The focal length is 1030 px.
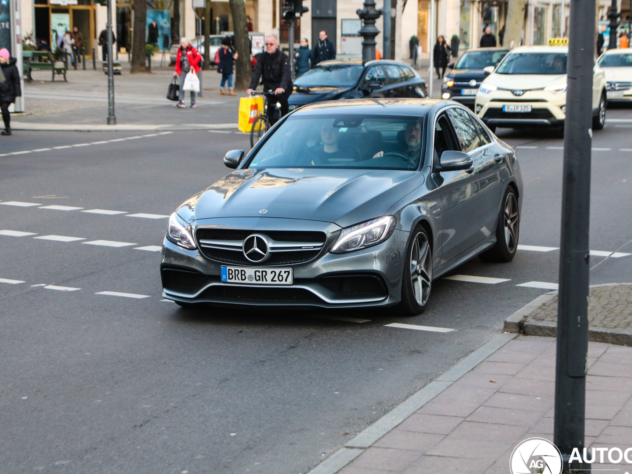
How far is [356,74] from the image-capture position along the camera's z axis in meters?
20.8

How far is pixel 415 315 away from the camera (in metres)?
7.33

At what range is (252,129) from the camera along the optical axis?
18.1m

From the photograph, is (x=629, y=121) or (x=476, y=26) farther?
(x=476, y=26)

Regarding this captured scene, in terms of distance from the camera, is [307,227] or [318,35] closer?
[307,227]

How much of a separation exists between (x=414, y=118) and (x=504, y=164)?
129 centimetres

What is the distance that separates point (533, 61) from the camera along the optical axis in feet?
71.6

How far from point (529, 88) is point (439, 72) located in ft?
93.1

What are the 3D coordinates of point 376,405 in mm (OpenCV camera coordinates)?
(318, 878, 5389)

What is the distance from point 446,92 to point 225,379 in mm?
21547

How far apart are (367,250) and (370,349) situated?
2.33 feet

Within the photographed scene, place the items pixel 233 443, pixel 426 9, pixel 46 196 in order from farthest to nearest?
1. pixel 426 9
2. pixel 46 196
3. pixel 233 443

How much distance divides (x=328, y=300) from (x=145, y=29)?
3905cm

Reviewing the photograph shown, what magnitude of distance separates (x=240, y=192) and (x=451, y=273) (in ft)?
7.49

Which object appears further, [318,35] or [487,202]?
[318,35]

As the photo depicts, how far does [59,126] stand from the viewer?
23.2m

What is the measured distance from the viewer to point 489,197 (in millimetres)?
8677

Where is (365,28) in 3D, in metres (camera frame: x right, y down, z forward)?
(1.33, -5.63, 27.89)

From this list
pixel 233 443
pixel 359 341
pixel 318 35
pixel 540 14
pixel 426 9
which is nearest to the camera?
pixel 233 443

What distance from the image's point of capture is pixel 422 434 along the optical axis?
4783 mm

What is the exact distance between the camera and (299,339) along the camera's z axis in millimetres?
6740

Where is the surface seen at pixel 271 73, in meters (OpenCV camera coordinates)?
(-0.84, -3.08, 19.43)

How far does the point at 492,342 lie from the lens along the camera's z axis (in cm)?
642
